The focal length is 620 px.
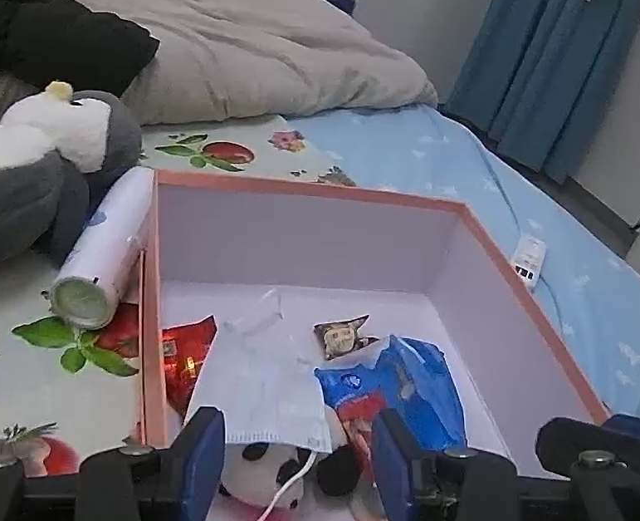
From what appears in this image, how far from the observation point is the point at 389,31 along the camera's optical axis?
7.264 feet

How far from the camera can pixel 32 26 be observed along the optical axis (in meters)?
0.621

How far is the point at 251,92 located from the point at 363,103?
23.6cm

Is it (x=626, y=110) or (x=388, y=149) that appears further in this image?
(x=626, y=110)

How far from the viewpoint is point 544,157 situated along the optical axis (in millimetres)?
2434

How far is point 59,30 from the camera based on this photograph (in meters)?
0.636

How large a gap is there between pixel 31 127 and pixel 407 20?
76.82 inches

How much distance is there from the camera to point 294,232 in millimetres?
583

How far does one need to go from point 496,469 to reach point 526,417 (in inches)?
16.71

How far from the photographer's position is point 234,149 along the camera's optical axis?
32.68 inches

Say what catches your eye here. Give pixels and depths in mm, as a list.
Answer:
- small wrapper (341,336): 545 mm
- small panda toy (271,471): 378 mm
- box (516,330): 518 mm
- blue snack packet (400,384): 468 mm
- penguin toy (2,180): 463 mm
- red packet (184,355): 489 mm

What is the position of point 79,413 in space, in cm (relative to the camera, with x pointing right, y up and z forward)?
(-18.3, -11.5, 43.8)

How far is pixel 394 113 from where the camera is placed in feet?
3.619

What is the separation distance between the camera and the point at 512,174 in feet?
3.427

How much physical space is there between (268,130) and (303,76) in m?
0.134

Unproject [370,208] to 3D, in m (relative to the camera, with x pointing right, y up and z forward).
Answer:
(0.048, 0.049, 0.587)

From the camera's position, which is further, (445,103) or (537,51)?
(445,103)

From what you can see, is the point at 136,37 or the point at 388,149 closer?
the point at 136,37
